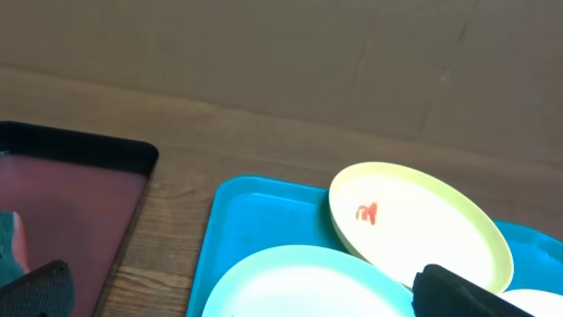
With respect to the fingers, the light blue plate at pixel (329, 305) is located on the right.
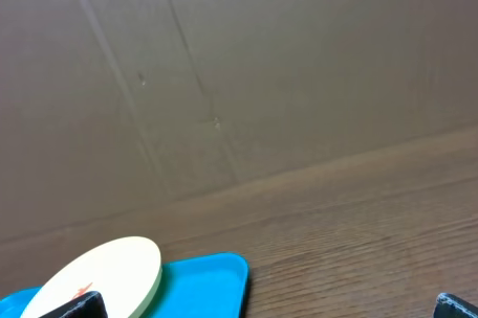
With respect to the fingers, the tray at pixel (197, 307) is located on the left.
